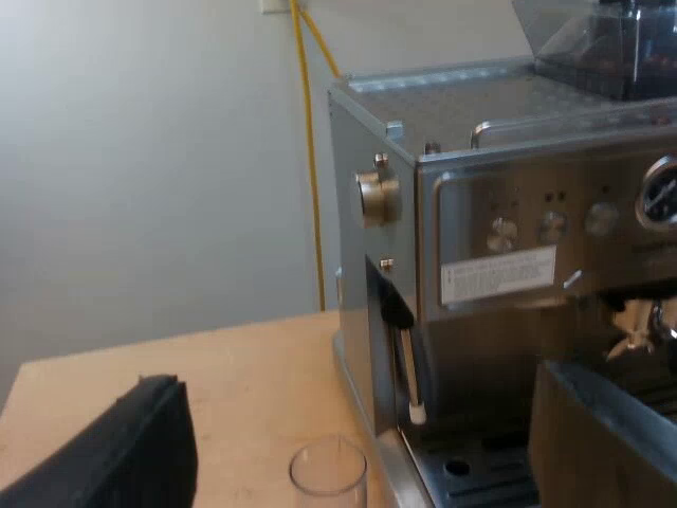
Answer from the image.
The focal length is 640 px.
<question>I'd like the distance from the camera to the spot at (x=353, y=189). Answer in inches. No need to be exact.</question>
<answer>16</answer>
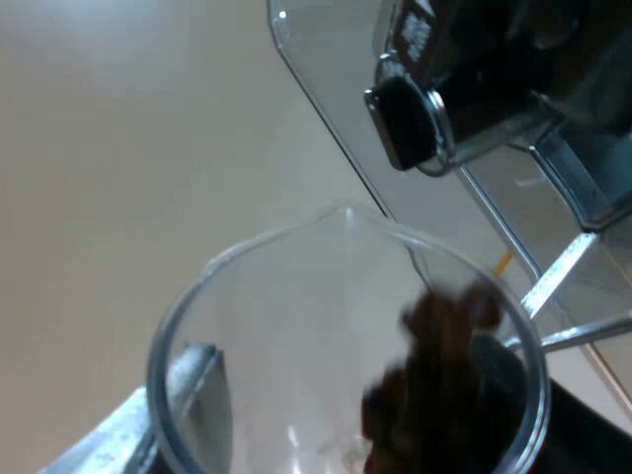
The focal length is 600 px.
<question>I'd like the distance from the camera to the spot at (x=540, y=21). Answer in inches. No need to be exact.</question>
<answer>5</answer>
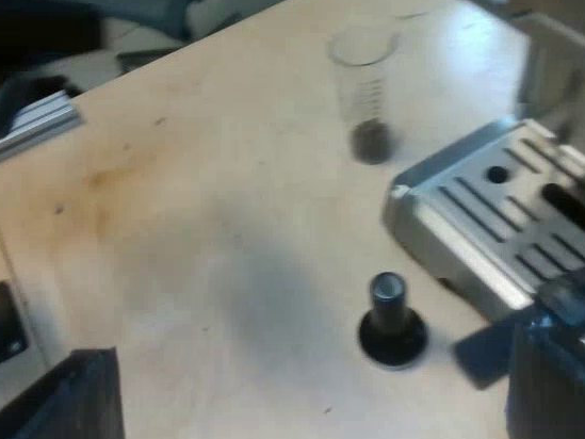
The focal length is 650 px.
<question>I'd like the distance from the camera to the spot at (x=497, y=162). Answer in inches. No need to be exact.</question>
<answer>19</answer>
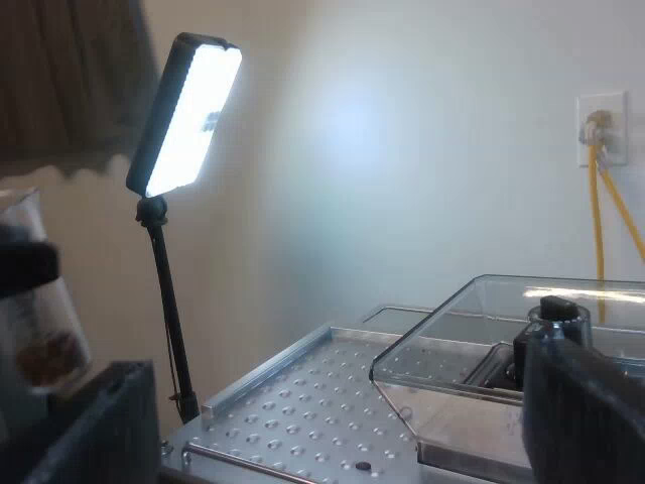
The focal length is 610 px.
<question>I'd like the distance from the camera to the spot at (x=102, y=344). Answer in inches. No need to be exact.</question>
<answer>78</answer>
